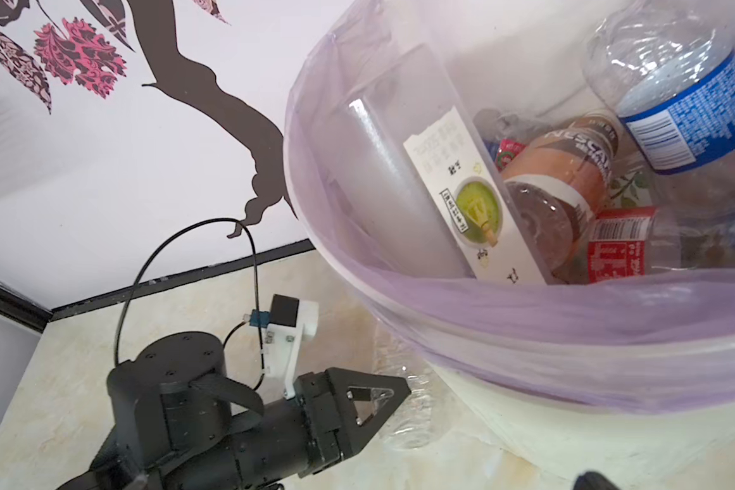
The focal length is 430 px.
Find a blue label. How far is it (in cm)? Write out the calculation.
Position in the image: (700, 125)
Endpoints: (681, 92), (720, 157)
Span in pixels = √((720 - 681)² + (157 - 92)²) = 76 px
Real span ≈ 4.1 cm
Depth = focal length × real span / span in pixels = 430 × 4.1 / 76 = 23.2 cm
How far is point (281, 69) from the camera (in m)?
0.454
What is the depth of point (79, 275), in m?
0.728
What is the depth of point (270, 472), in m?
0.318
